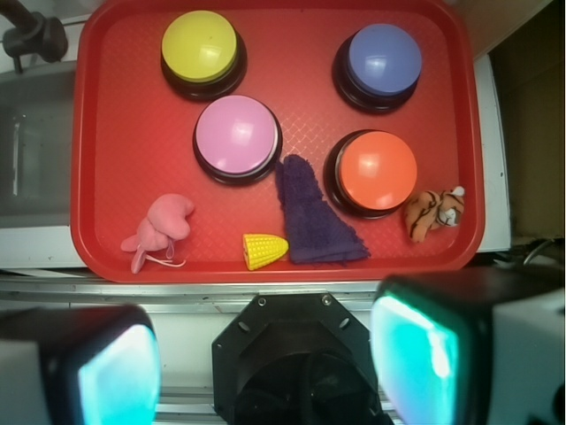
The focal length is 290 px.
Prompt: How far into the scene is the toy tiger at <432, 212>, counting from the camera in centimetres?
Response: Approximately 27.4 cm

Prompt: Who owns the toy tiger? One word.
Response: Unknown

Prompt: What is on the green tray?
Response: The tray is red, not green; it holds round buttons, toys and a cloth.

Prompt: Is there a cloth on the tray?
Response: Yes, a dark purple one.

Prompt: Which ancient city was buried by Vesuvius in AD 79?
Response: Pompeii

